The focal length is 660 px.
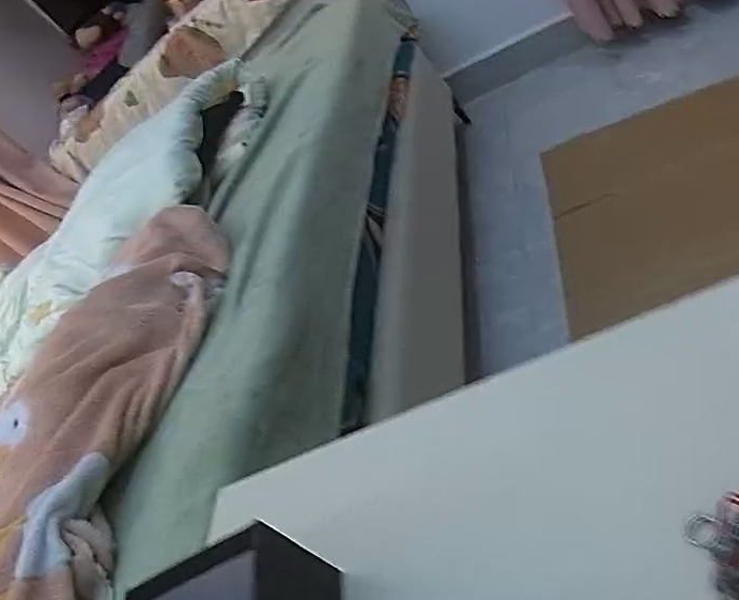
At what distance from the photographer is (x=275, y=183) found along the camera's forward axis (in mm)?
789

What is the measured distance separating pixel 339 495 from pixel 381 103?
891mm

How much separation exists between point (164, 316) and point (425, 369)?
12.34 inches

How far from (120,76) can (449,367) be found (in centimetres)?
188.7

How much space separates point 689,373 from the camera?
0.26 meters

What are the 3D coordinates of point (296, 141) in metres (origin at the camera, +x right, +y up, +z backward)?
(-0.097, 0.217, -0.869)

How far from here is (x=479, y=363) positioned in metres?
1.04

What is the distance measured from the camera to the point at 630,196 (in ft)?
3.57

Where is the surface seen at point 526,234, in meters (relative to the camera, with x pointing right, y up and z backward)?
(0.284, 0.129, -1.196)

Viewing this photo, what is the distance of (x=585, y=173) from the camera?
121.4cm

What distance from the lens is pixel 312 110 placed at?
3.074 feet

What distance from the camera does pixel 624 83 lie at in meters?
1.36

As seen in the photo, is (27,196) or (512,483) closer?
(512,483)

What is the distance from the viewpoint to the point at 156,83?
70.42 inches

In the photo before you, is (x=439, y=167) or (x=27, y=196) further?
(x=27, y=196)

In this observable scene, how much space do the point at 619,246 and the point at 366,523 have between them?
83.7 centimetres

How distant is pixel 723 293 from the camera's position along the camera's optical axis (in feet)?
0.88

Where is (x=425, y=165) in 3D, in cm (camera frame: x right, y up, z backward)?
(9.3, 24.0, -114.2)

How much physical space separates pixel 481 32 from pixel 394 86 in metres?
0.55

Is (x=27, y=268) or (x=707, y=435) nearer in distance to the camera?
(x=707, y=435)

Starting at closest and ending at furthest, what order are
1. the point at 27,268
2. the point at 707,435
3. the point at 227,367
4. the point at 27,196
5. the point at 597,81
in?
the point at 707,435 → the point at 227,367 → the point at 27,268 → the point at 597,81 → the point at 27,196

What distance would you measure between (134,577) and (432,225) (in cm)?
73.2

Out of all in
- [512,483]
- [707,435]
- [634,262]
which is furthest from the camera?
[634,262]
